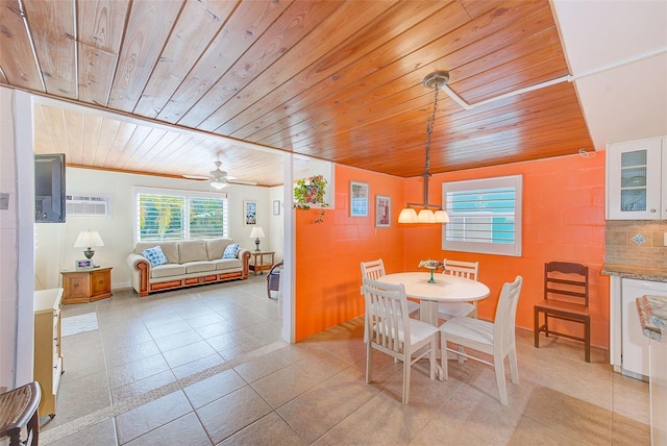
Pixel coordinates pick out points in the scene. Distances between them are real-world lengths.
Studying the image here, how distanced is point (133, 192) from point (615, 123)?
276 inches

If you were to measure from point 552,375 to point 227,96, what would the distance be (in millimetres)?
3429

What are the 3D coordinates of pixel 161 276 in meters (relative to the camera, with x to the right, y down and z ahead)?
(-3.17, 0.99, 4.99)

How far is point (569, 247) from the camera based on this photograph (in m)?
3.09

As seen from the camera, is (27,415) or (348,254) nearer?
(27,415)

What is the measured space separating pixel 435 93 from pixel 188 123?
1.87 metres

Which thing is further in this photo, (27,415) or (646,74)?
(646,74)

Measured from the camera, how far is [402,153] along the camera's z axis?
10.0ft

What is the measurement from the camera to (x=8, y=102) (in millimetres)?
1577

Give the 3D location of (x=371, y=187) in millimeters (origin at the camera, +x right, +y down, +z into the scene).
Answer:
(557, -526, 3971)

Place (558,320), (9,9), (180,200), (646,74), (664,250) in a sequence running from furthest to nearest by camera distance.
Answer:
1. (180,200)
2. (558,320)
3. (664,250)
4. (646,74)
5. (9,9)

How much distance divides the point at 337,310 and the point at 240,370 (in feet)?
4.58

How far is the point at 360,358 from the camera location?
2.69 m

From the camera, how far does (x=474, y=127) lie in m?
2.21

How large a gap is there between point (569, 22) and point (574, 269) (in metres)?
2.88

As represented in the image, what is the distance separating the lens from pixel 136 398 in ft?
6.82

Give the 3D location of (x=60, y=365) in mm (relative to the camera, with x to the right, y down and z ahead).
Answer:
(-2370, 1237, 2359)

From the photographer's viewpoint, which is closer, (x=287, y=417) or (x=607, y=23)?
(x=607, y=23)

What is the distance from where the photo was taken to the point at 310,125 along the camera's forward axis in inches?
88.0

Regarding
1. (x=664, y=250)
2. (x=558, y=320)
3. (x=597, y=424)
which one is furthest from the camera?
(x=558, y=320)

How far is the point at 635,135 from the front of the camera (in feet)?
7.78

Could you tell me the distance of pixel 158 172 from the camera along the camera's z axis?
17.9ft

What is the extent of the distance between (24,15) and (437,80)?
1.80 metres
